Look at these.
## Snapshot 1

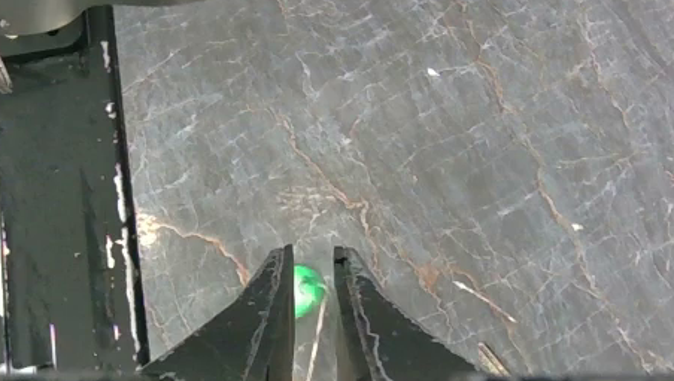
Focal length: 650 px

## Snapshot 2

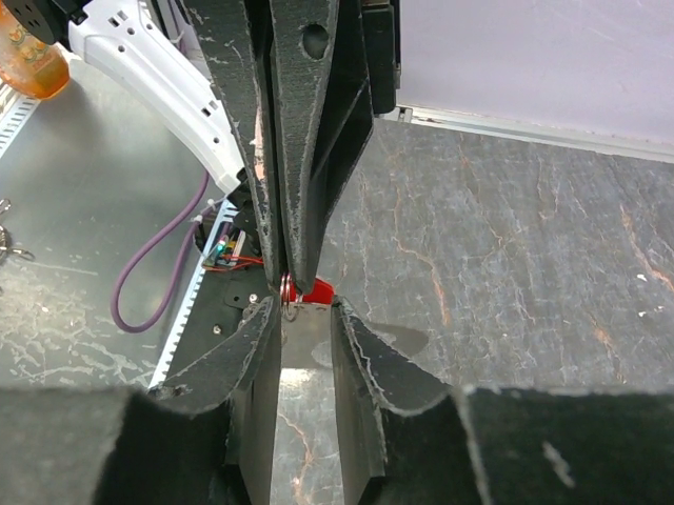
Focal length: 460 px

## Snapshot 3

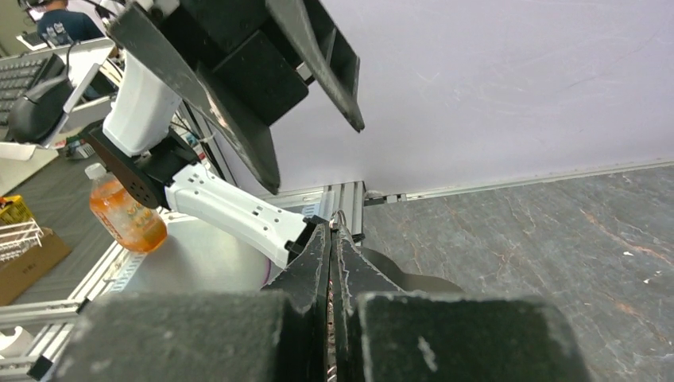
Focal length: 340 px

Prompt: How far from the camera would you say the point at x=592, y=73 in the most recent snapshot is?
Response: about 587 mm

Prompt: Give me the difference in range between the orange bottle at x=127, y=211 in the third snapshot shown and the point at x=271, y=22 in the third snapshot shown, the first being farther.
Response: about 468 mm

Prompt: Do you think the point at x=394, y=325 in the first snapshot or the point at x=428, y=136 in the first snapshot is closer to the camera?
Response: the point at x=394, y=325 in the first snapshot

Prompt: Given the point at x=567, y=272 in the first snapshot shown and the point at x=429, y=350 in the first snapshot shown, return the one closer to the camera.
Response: the point at x=429, y=350 in the first snapshot shown

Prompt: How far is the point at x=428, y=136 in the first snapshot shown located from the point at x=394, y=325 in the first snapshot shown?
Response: about 235 mm

